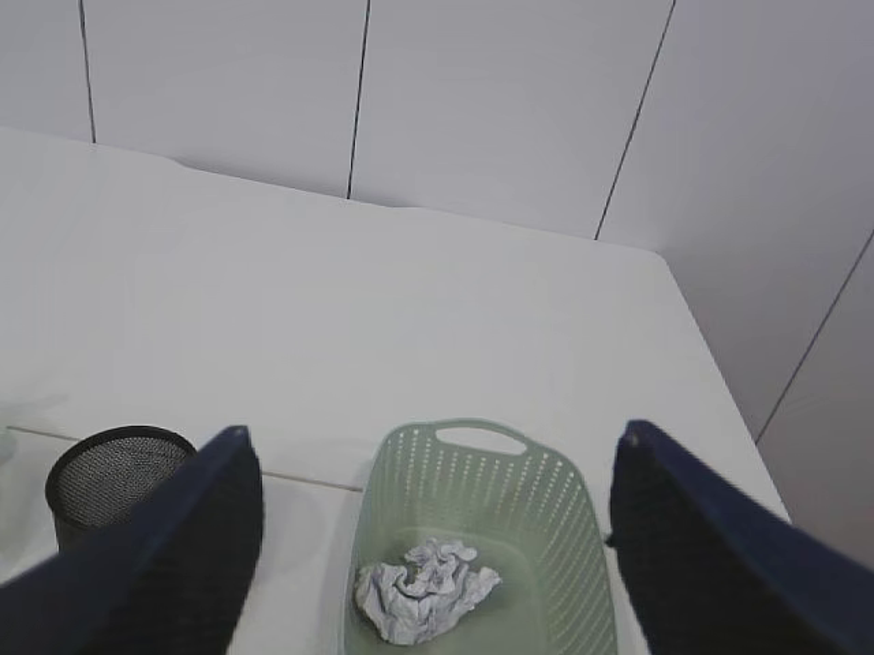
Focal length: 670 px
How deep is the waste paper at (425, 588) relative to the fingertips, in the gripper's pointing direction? That'd be 0.217 meters.
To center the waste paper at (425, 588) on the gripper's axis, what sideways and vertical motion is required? Correction is 0.002 meters left and 0.274 meters down.
